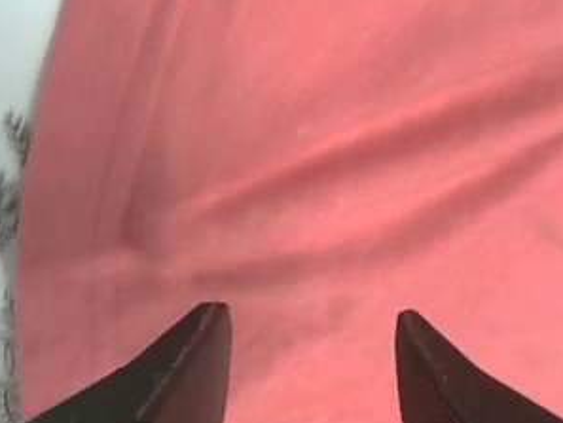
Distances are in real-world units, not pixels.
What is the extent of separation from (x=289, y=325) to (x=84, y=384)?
0.179 ft

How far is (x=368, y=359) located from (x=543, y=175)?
7.6cm

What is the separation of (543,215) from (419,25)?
0.09m

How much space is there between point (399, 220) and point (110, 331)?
0.08 meters

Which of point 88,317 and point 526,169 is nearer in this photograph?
point 88,317

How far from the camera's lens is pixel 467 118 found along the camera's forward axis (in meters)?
0.19

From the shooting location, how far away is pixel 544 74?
0.631ft

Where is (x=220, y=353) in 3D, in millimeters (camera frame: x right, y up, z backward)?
(-11, -25, -132)

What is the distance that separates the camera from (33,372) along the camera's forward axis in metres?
0.17

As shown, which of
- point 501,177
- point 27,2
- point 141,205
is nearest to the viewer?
point 27,2

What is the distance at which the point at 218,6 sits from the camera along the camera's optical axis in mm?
142

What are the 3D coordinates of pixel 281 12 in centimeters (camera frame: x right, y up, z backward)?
(0.0, 3.9, -14.8)

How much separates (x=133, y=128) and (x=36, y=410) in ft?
0.26

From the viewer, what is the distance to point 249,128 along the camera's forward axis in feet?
0.53

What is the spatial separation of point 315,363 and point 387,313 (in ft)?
0.09

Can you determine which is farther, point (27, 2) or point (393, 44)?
point (393, 44)

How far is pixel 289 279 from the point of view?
19.2cm

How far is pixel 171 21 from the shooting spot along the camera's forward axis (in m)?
0.14

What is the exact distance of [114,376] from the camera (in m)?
0.10

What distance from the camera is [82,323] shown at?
17.3 cm

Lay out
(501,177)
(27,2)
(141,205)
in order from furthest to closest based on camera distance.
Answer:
(501,177)
(141,205)
(27,2)

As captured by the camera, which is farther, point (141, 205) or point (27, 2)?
point (141, 205)

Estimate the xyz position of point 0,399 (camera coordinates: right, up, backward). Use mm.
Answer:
(-66, -44, -175)
